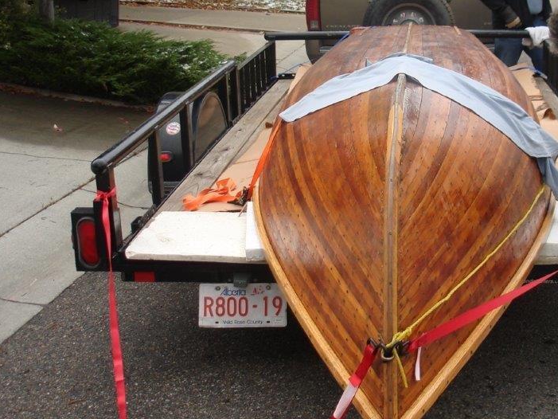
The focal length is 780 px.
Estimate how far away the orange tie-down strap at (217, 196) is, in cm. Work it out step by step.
Edge pixels: (183, 199), (245, 189)
True size ≈ 31.9 cm
Apparent size = √((245 − 183)² + (199 − 189)²) = 63 px
Distance from the camera = focal length × true size ÷ apparent size = 780 × 31.9 ÷ 63 = 395.0 cm
